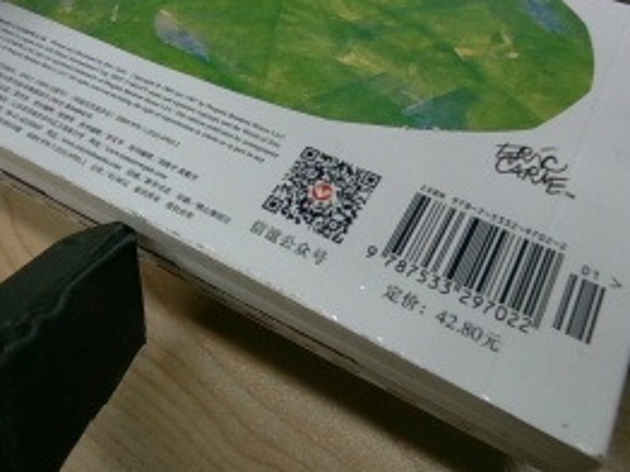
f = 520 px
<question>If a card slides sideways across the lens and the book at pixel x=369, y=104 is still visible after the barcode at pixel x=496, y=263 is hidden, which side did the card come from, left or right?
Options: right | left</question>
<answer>right</answer>
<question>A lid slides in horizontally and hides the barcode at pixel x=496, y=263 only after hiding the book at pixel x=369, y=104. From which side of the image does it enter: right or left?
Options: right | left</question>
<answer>left</answer>
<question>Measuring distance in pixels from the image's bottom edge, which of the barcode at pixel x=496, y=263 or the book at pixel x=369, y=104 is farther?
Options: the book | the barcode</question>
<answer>the book</answer>
